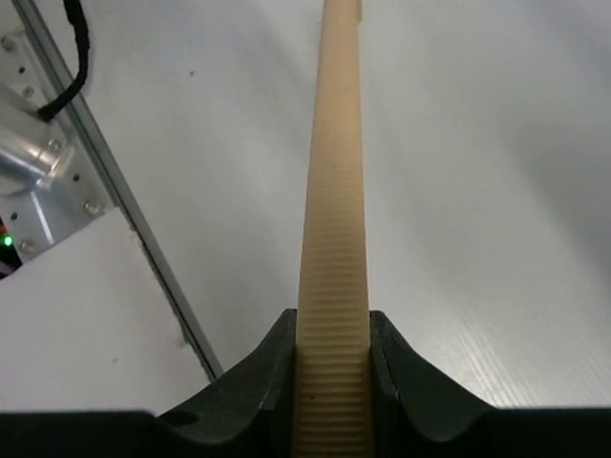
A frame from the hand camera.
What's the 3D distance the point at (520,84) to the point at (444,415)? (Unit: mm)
387mm
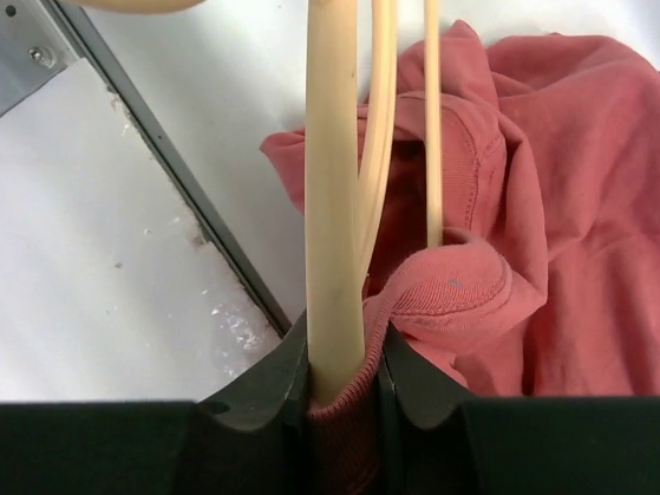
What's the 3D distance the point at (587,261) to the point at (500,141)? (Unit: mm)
87mm
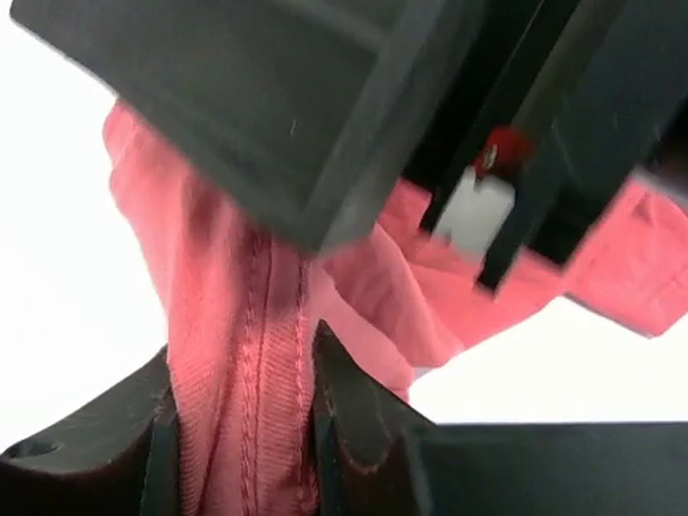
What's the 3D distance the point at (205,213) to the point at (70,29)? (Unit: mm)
38mm
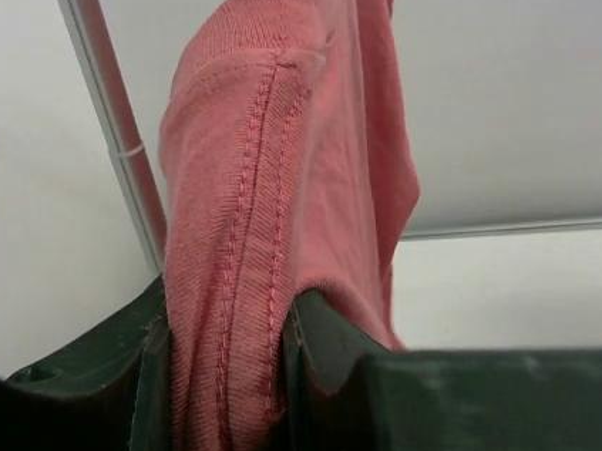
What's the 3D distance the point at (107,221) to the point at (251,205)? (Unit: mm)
726mm
